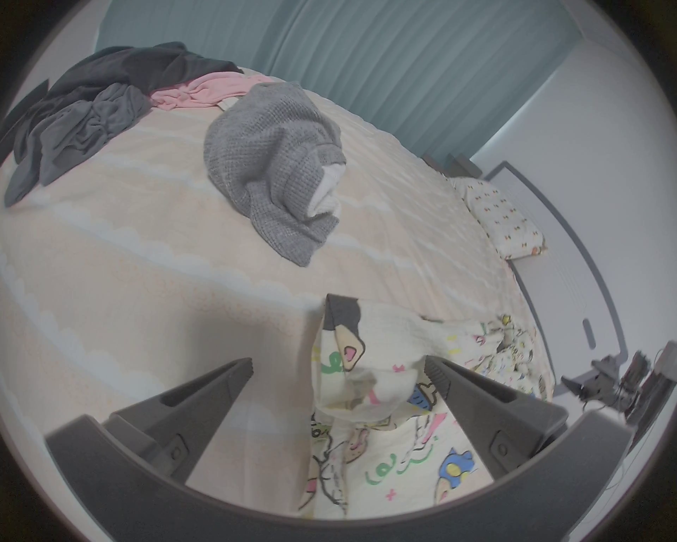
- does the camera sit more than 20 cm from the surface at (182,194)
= No.
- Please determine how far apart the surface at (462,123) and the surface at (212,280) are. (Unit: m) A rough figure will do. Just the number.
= 1.87
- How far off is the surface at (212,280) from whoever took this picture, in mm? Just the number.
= 102
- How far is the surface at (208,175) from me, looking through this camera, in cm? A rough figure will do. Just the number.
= 14
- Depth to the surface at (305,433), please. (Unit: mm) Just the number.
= 81
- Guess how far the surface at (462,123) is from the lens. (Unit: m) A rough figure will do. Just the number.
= 1.04
